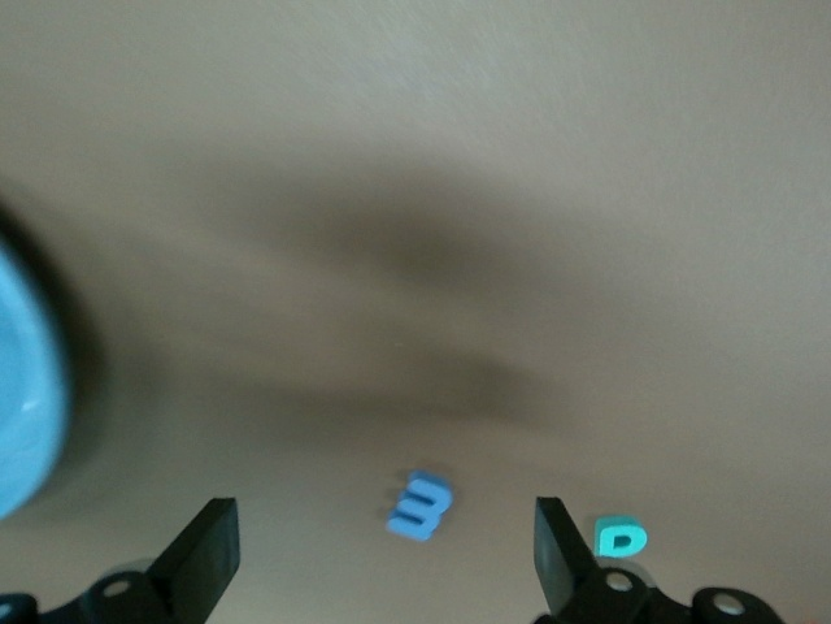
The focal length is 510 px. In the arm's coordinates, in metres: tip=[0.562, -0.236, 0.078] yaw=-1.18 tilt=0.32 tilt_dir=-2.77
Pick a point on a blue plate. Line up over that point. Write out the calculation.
Blue plate: at (33, 363)
Where the gripper would land: (397, 381)
Offset right in the picture ~ -0.158 m
Offset up in the picture ~ 0.021 m
Picture right, in the arm's axes = (cos(yaw), sin(yaw)) = (cos(-1.18), sin(-1.18)) = (0.381, -0.925)
Picture up, in the arm's axes = (-sin(yaw), cos(yaw)) = (0.925, 0.381)
Move = offset right * picture right + offset up * picture up = -0.158 * (0.381, -0.925) + 0.021 * (0.925, 0.381) = (-0.041, 0.154) m
New position = tip + move = (0.562, -0.236) + (-0.041, 0.154) = (0.521, -0.082) m
Distance to move = sqrt((-0.041)**2 + 0.154**2) = 0.159 m
Lined up before the move (within 0.02 m)? 0.159 >= 0.02, so no
